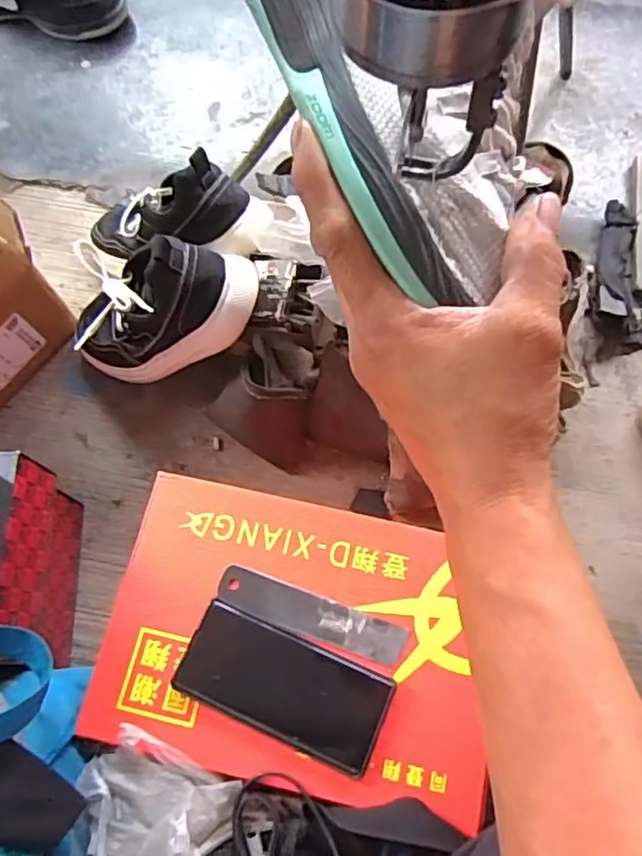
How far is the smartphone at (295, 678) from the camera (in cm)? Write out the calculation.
Edges: (190, 640), (379, 732)
True size across the line of sight ~ 16.9 cm
Apparent size = sqrt((379 - 190)**2 + (732 - 640)**2) = 210 px
Focal length ~ 620 px
Distance from the camera = focal length * true size / apparent size = 620 * 16.9 / 210 = 49.9 cm
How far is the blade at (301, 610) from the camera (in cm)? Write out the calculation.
Edges: (219, 582), (404, 652)
True size across the line of sight ~ 16.6 cm
Apparent size = sqrt((404 - 219)**2 + (652 - 582)**2) = 198 px
Distance from the camera = focal length * true size / apparent size = 620 * 16.6 / 198 = 52.0 cm
